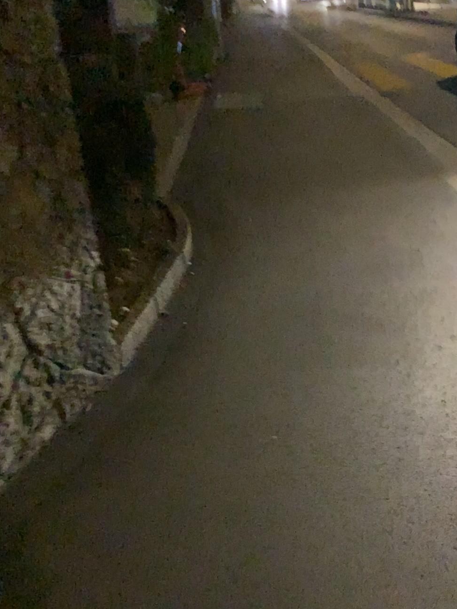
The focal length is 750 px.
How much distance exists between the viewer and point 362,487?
2.31 metres

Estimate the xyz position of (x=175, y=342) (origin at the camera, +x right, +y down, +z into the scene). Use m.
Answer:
(-0.24, 0.17, 3.40)

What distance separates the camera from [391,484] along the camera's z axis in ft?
7.59

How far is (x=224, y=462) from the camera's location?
248 centimetres

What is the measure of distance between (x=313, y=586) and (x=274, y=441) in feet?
2.35

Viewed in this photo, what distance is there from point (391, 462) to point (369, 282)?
172cm

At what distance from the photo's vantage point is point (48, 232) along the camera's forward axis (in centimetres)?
265

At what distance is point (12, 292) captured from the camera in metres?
2.47

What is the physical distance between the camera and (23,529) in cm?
222

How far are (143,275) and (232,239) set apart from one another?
0.92 meters

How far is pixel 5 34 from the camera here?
238cm

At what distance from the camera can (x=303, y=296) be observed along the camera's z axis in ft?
12.7

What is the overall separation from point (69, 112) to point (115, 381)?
3.45 ft

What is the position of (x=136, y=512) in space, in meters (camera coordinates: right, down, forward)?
(-0.28, 0.63, 2.27)

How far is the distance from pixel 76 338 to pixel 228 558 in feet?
3.75

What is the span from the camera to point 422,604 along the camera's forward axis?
1831 mm

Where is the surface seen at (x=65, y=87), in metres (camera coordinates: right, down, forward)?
(-0.58, -0.78, 2.77)
